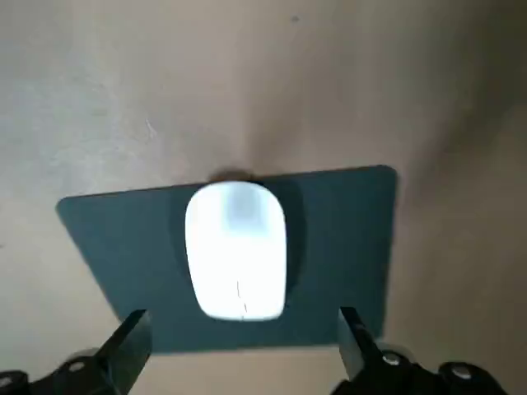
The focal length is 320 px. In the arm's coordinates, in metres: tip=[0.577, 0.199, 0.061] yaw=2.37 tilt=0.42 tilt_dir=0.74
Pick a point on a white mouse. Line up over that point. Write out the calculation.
White mouse: pixel (235, 221)
Where the gripper would land: (251, 255)
Offset right in the picture: about -0.009 m
Offset up in the picture: about 0.025 m
Picture right, in the arm's axes = (cos(yaw), sin(yaw)) = (cos(2.37), sin(2.37)) = (-0.717, 0.697)
Picture up, in the arm's axes = (-sin(yaw), cos(yaw)) = (-0.697, -0.717)
Move = offset right * picture right + offset up * picture up = -0.009 * (-0.717, 0.697) + 0.025 * (-0.697, -0.717) = (-0.011, -0.024) m
Goal = tip + move = (0.577, 0.199) + (-0.011, -0.024) = (0.566, 0.175) m
Length of the move = sqrt((-0.011)^2 + (-0.024)^2) = 0.026 m
Already lined up (within 0.02 m)? 0.026 >= 0.02, so no
